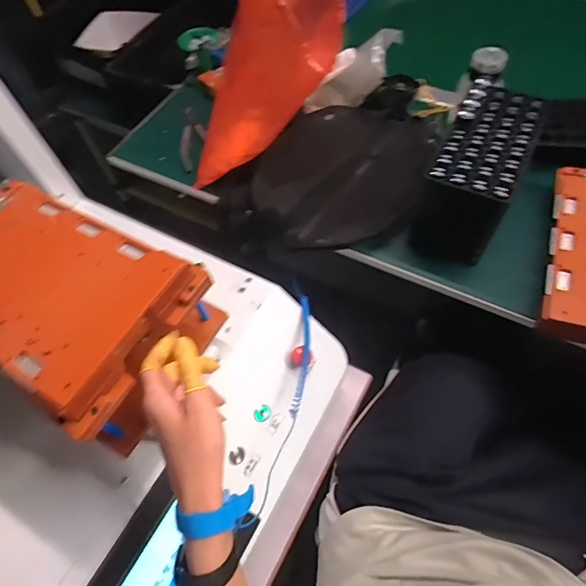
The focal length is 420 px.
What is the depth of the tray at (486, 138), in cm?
51.6
